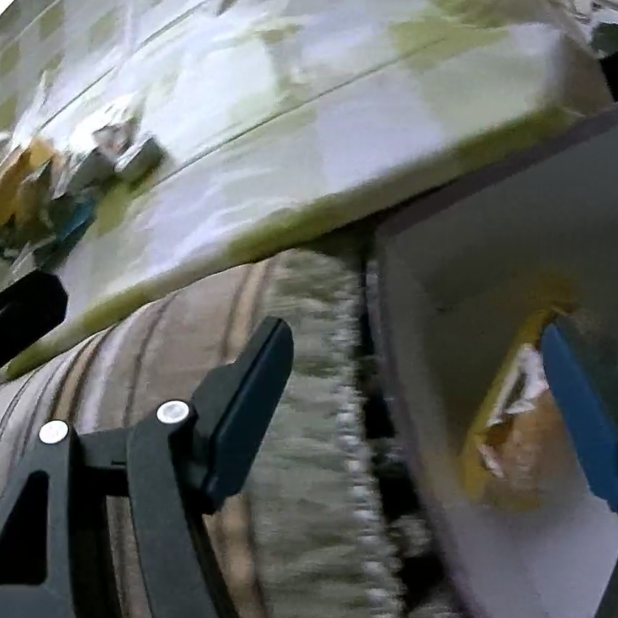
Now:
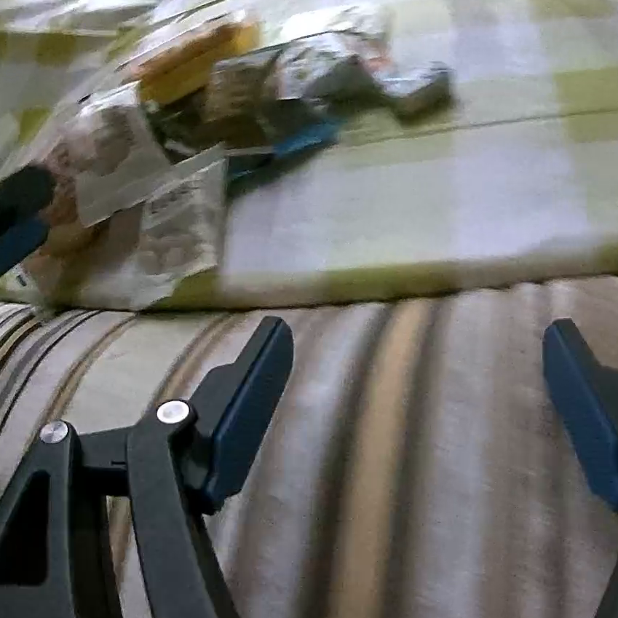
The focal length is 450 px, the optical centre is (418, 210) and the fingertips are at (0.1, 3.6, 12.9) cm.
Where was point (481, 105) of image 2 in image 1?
[179, 155]
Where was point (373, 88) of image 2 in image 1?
[111, 168]
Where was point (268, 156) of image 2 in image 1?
[55, 243]
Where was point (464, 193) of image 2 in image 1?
[157, 231]
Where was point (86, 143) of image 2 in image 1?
out of view
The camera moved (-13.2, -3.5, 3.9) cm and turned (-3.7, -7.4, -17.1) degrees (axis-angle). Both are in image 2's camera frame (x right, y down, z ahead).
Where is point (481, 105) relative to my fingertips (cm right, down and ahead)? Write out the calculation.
Match in image 1: (179, 155)
Lens distortion: too large to triangulate
Depth ≈ 22.8 cm
Right of the camera = (x - centre x) * depth / focal length = (481 - 418) * 22.8 / 450 = 3.2 cm
Down from the camera = (y - centre y) * depth / focal length = (105 - 210) * 22.8 / 450 = -5.3 cm
From the fingertips = (right, down, depth) - fingertips = (3.2, -5.3, 22.8) - (0.1, 3.6, 12.9) = (3.1, -8.9, 9.9) cm
Between the fingers? no
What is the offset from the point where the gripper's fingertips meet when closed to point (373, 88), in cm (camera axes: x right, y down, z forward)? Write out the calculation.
Match in image 1: (111, 168)
Lens distortion: too large to triangulate
Depth ≈ 24.2 cm
Right of the camera ≈ -2.5 cm
Down from the camera ≈ -6.8 cm
From the fingertips = (right, down, depth) - fingertips = (-2.5, -6.8, 24.2) - (0.1, 3.6, 12.9) = (-2.6, -10.4, 11.3) cm
Between the fingers? no
